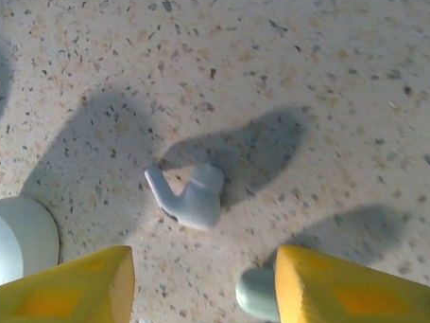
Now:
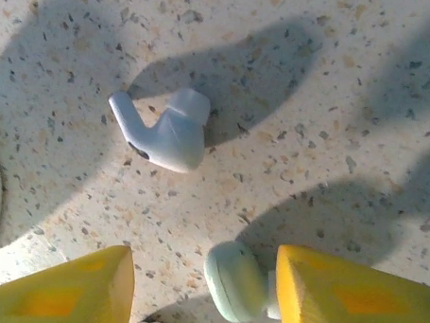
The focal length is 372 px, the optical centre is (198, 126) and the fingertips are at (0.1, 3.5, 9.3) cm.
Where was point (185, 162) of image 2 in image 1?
[206, 223]
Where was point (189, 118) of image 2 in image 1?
[207, 189]
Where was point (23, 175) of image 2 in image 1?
[76, 231]
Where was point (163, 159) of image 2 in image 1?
[189, 221]
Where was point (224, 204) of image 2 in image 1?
[240, 253]
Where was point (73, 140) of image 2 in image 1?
[116, 203]
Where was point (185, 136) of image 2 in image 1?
[205, 203]
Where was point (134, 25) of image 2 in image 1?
[161, 113]
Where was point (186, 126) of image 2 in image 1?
[205, 195]
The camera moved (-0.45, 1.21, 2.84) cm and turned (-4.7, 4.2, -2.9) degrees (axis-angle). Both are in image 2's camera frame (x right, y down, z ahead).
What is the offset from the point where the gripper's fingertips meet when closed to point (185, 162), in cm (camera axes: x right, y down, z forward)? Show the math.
Same point in image 1: (206, 223)
Lens distortion: small
Without the rotation = (206, 223) rotated by (4.7, -4.2, 2.9) degrees = (175, 191)
Parallax in y = 191 − 162 = 29 px
Pixels from centre = 191 − 126 = 65 px
Depth = (focal length × move down − pixels from centre × move ahead) / parallax = (372 × 1.21 − 65 × 2.84) / 29 = (450.12 − 184.6) / 29 = 265.52 / 29 = 9.2 cm
Right of the camera = (x − centre x) × depth / focal length = (185 − 198) × 9.2 / 372 = -0.3 cm
Down from the camera = (y − centre y) × depth / focal length = (162 − 126) × 9.2 / 372 = 0.9 cm
Offset = (right, down, depth) − fingertips = (-0.3, 0.9, 9.2) − (0.1, 3.5, 9.3) = (-0.4, -2.6, -0.1) cm
Would closing now pinch that exact spot? no
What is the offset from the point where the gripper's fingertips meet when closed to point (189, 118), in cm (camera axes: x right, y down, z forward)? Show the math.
Same point in image 1: (207, 189)
Lens distortion: small
Without the rotation = (207, 189) rotated by (4.7, -4.2, 2.9) degrees = (177, 158)
Parallax in y = 158 − 118 = 40 px
Pixels from centre = 158 − 126 = 32 px
Depth = (focal length × move down − pixels from centre × move ahead) / parallax = (372 × 1.21 − 32 × 2.84) / 40 = (450.12 − 90.88) / 40 = 359.24 / 40 = 9.0 cm
Right of the camera = (x − centre x) × depth / focal length = (189 − 198) × 9.0 / 372 = -0.2 cm
Down from the camera = (y − centre y) × depth / focal length = (118 − 126) × 9.0 / 372 = -0.2 cm
Offset = (right, down, depth) − fingertips = (-0.2, -0.2, 9.0) − (0.1, 3.5, 9.3) = (-0.3, -3.7, -0.3) cm
Would closing now pinch that exact spot? no
